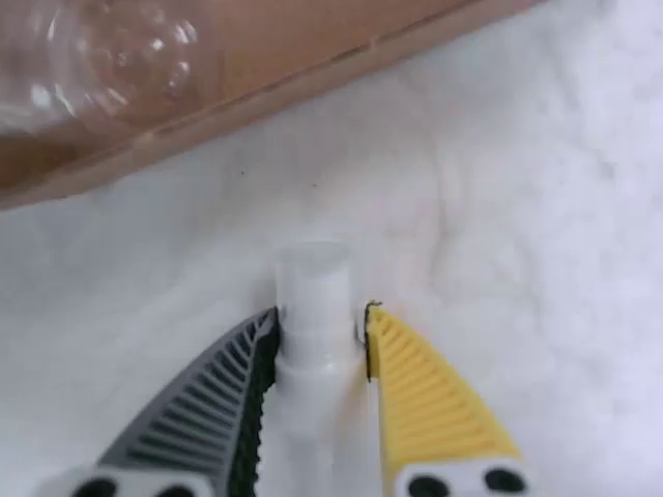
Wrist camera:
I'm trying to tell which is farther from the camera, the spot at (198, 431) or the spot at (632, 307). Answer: the spot at (632, 307)
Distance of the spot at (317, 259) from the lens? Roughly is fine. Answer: 5 in
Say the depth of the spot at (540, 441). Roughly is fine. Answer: 6 in
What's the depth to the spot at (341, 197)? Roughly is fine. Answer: 6 in
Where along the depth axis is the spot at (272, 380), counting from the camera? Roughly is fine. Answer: 5 in
